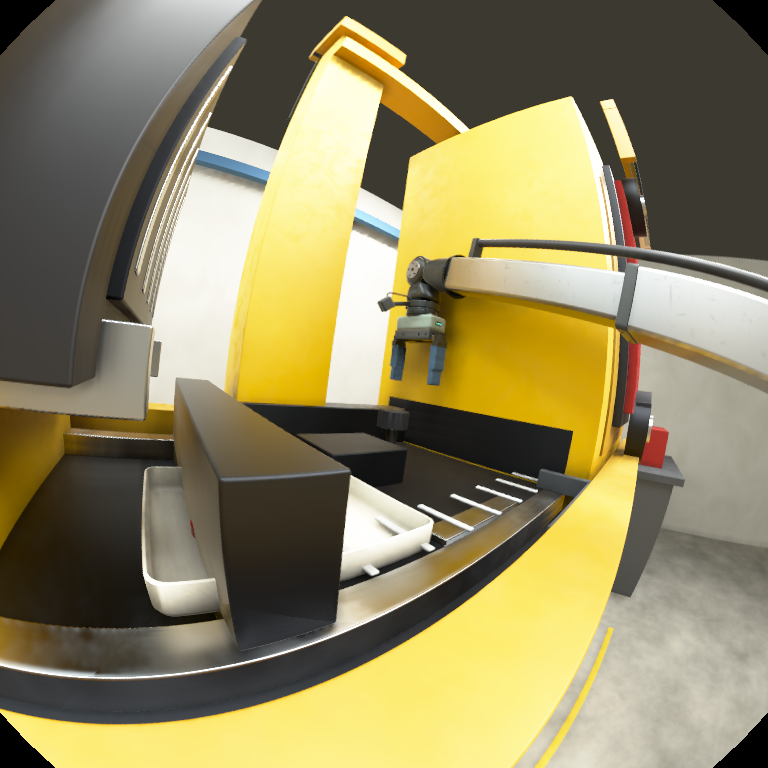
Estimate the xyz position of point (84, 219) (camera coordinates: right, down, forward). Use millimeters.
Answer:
(-112, -61, 61)

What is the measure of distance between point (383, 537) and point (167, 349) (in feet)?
5.868

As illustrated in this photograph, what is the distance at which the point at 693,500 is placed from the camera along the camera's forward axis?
1.564 metres

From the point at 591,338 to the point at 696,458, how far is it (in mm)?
2829

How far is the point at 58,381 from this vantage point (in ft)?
0.212

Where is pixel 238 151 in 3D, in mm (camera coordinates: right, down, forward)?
(-1004, -1604, 1500)

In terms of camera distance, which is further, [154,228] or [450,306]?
[450,306]

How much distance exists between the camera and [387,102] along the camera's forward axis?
60.5cm

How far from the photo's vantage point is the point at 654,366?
2.027 m

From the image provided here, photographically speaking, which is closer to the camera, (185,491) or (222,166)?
(185,491)

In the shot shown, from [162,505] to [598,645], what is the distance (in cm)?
163.5

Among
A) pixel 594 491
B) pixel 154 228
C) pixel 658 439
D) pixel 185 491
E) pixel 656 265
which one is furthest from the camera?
pixel 656 265

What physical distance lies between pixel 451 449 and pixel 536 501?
24.1 cm

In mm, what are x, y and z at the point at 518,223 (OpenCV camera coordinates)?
(263, -314, 499)

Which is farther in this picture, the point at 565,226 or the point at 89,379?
the point at 565,226

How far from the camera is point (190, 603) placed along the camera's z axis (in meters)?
0.108

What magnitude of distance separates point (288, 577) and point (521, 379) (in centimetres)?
47.9

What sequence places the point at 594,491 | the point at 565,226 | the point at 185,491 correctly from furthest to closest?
the point at 565,226
the point at 594,491
the point at 185,491

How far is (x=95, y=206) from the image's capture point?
63mm

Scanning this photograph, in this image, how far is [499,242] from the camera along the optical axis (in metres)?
0.440

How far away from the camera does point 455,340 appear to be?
605mm

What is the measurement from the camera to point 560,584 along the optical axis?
132mm

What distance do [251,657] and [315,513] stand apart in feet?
0.291
